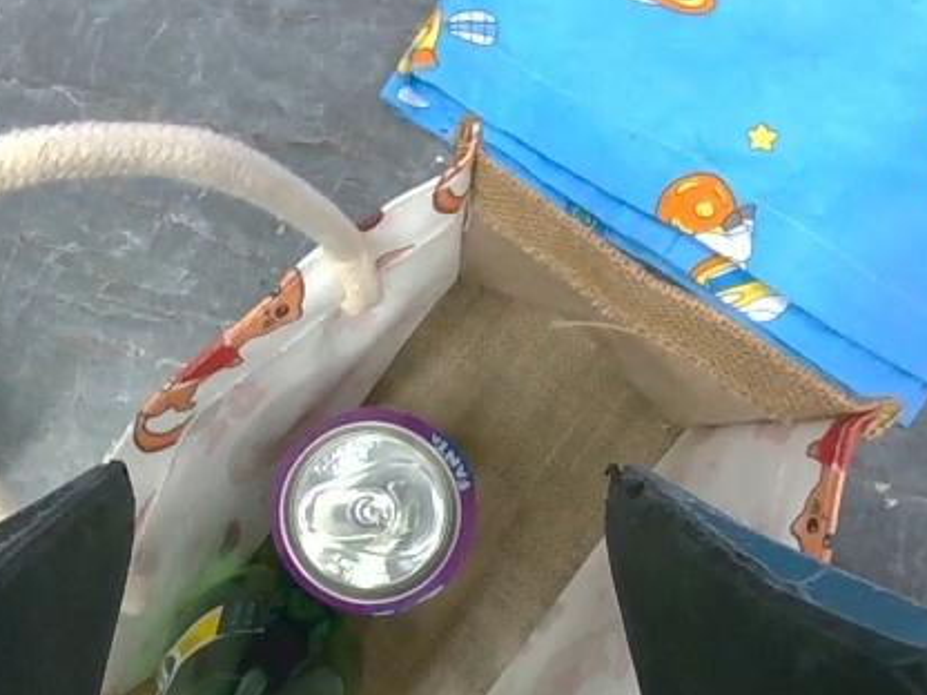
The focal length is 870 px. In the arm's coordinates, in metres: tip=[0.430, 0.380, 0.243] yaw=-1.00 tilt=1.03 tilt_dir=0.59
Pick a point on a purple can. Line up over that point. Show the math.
Purple can: pixel (373, 497)
Where the gripper would land: (380, 504)
Error right in the picture ≈ -0.003 m
Error up in the picture ≈ 0.002 m
Picture right, in the arm's axes = (cos(yaw), sin(yaw)) = (cos(-1.00), sin(-1.00)) = (0.540, -0.841)
Picture up, in the arm's axes = (-sin(yaw), cos(yaw)) = (0.841, 0.540)
Move = error right × picture right + error up × picture up = -0.003 × (0.540, -0.841) + 0.002 × (0.841, 0.540) = (0.000, 0.004) m
Target = tip + move = (0.430, 0.380) + (0.000, 0.004) = (0.430, 0.384) m
Distance to move = √(0.000² + 0.004²) = 0.004 m
Lined up to begin with (within 0.02 m)? 0.004 < 0.02, so yes
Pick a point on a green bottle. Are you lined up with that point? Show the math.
Green bottle: pixel (259, 676)
Where the gripper would land: (380, 504)
Error right in the picture ≈ -0.033 m
Error up in the picture ≈ -0.048 m
Picture right, in the arm's axes = (cos(yaw), sin(yaw)) = (cos(-1.00), sin(-1.00)) = (0.540, -0.841)
Picture up, in the arm's axes = (-sin(yaw), cos(yaw)) = (0.841, 0.540)
Move = error right × picture right + error up × picture up = -0.033 × (0.540, -0.841) + (-0.048) × (0.841, 0.540) = (-0.058, 0.002) m
Target = tip + move = (0.430, 0.380) + (-0.058, 0.002) = (0.372, 0.382) m
Distance to move = √((-0.058)² + 0.002²) = 0.058 m
Lined up (within 0.02 m)? 0.058 ≥ 0.02, so no
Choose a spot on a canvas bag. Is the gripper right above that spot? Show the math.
Canvas bag: pixel (477, 312)
Where the gripper would land: (380, 504)
Error right in the picture ≈ 0.040 m
Error up in the picture ≈ 0.084 m
Picture right, in the arm's axes = (cos(yaw), sin(yaw)) = (cos(-1.00), sin(-1.00)) = (0.540, -0.841)
Picture up, in the arm's axes = (-sin(yaw), cos(yaw)) = (0.841, 0.540)
Move = error right × picture right + error up × picture up = 0.040 × (0.540, -0.841) + 0.084 × (0.841, 0.540) = (0.092, 0.012) m
Target = tip + move = (0.430, 0.380) + (0.092, 0.012) = (0.522, 0.392) m
Distance to move = √(0.092² + 0.012²) = 0.093 m
Lined up (within 0.02 m)? 0.093 ≥ 0.02, so no
